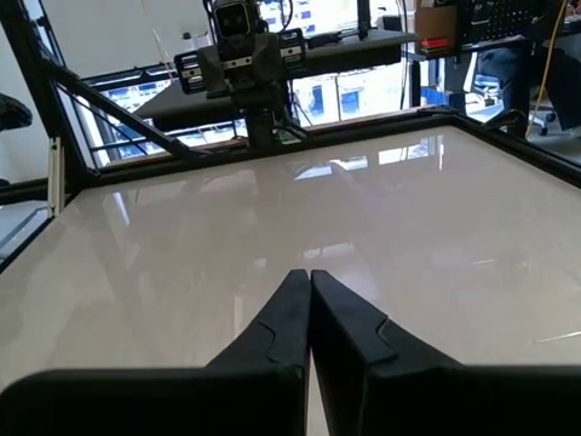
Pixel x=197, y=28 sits 3107 millimetres from the camera.
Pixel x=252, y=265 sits 427 millimetres from the camera.
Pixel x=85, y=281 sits 442 millimetres from the camera.
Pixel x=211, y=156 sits 758 millimetres from the camera.
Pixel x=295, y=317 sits 76 millimetres from the camera.
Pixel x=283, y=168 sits 681 millimetres from the camera.
